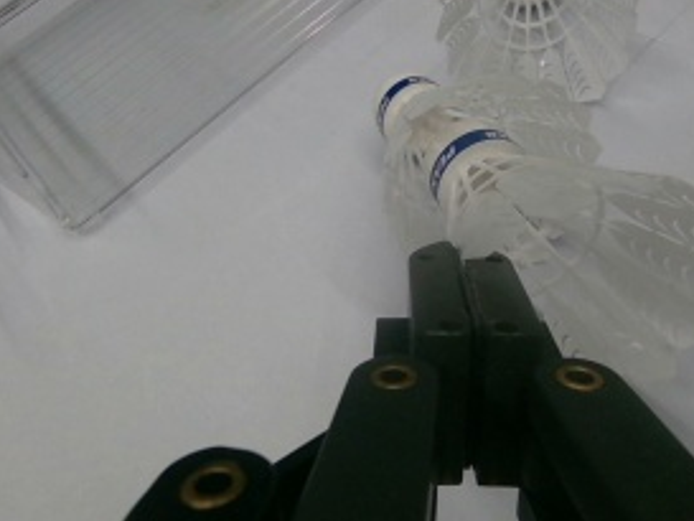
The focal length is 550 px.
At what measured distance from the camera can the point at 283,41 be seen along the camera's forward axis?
256mm

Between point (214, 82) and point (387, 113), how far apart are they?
0.339ft

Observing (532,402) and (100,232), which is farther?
(100,232)

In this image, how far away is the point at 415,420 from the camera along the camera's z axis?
0.209 feet

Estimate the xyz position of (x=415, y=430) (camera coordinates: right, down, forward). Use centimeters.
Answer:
(0.8, 1.9, 6.2)

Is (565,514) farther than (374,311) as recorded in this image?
No

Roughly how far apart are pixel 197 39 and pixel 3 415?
0.599 ft

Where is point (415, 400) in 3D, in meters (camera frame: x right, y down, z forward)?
(0.009, 0.017, 0.068)

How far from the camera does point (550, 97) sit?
160 mm

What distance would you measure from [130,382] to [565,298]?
142mm

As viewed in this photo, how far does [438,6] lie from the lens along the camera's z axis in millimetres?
238

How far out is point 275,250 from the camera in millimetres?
198

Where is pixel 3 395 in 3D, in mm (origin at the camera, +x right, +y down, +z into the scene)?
(-118, 47, 205)

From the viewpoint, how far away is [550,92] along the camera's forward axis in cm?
16.1

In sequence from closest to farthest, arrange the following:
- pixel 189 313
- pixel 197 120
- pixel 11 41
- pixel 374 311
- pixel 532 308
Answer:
pixel 532 308
pixel 374 311
pixel 189 313
pixel 197 120
pixel 11 41

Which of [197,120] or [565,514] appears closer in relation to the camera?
[565,514]

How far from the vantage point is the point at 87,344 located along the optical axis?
0.204 meters

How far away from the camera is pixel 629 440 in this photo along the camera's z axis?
0.056m

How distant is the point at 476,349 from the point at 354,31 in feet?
0.663

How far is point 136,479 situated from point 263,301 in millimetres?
65

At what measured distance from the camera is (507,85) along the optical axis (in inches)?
6.57

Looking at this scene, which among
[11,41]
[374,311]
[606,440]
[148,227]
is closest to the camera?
[606,440]

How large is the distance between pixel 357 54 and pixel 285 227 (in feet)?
0.288
